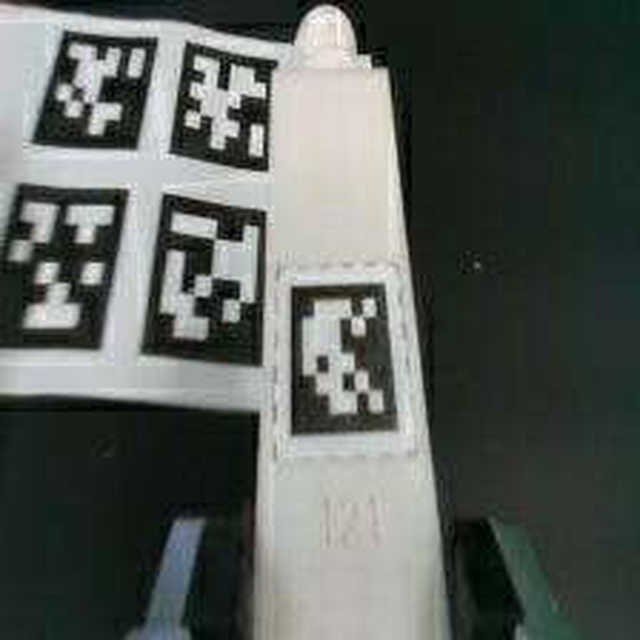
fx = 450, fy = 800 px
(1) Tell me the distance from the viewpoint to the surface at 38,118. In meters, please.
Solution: 0.210 meters
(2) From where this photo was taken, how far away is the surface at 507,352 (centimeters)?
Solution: 19.6 centimeters
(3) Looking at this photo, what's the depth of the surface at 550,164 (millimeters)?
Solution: 240 millimeters
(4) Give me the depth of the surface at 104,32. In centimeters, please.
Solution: 23.5 centimeters
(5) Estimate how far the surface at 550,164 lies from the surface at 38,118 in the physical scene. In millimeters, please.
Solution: 254 millimeters
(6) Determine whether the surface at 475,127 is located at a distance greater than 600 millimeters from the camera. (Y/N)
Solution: N
